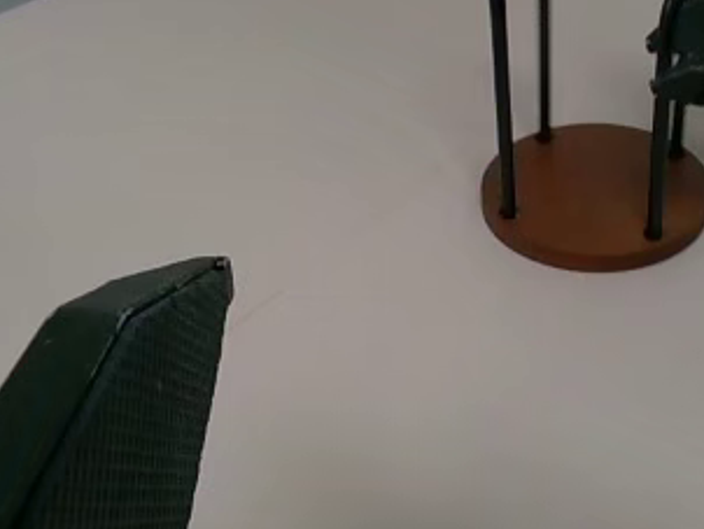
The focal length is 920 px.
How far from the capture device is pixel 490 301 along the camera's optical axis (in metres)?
0.37

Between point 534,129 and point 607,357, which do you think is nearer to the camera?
point 607,357

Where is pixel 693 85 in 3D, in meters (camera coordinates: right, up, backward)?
(0.124, 0.065, -0.318)

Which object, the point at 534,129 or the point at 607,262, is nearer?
the point at 607,262

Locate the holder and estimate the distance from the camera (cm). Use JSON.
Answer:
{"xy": [600, 196], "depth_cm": 40.3}

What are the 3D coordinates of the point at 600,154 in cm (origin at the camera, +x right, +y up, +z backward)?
(11.9, 5.3, -42.6)

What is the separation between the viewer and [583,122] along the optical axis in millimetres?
450

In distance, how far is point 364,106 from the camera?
504 millimetres

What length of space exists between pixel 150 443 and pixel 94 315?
1.2 centimetres

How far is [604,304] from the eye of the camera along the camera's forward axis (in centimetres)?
36.0

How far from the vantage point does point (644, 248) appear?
0.37 m

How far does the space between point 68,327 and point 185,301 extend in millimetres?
14

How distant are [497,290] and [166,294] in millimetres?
299

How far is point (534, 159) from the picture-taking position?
433mm

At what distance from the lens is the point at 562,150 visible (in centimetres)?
43.4

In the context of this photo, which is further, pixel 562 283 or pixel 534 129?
pixel 534 129

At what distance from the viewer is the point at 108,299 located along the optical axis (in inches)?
3.35
